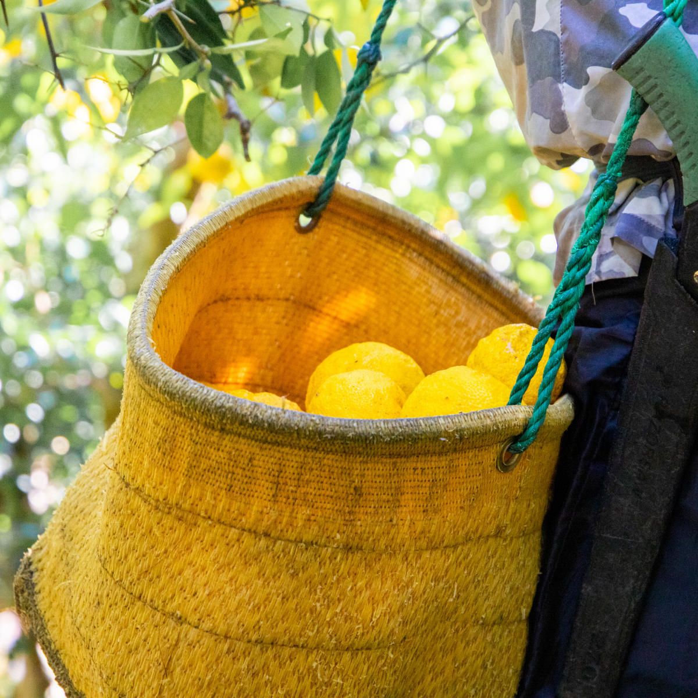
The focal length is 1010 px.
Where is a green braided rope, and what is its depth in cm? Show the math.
Position in the image: (572, 282)
Edge pixels: (512, 450), (638, 94)
Size in pixels = sqrt((638 - 512)^2 + (450 - 94)^2) = 378 px
Physical size: about 23.1 cm
Distance = focal length * physical size / size in pixels = 1010 * 23.1 / 378 = 61.7 cm
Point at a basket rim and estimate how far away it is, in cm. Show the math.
Position in the image: (303, 420)
Edge pixels: (135, 301), (568, 395)
Size in pixels = sqrt((568 - 135)^2 + (395 - 301)^2) = 443 px
Physical size: about 26.8 cm
Distance = focal length * physical size / size in pixels = 1010 * 26.8 / 443 = 61.1 cm
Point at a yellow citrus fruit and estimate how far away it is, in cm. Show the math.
Position in the image: (369, 363)
Edge pixels: (315, 369), (416, 364)
Size in pixels = sqrt((416 - 315)^2 + (369 - 364)^2) = 101 px
Physical size: about 8.0 cm
Distance = focal length * physical size / size in pixels = 1010 * 8.0 / 101 = 80.0 cm
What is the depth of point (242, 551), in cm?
59.7
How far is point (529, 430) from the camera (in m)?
0.617
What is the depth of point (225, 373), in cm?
88.1
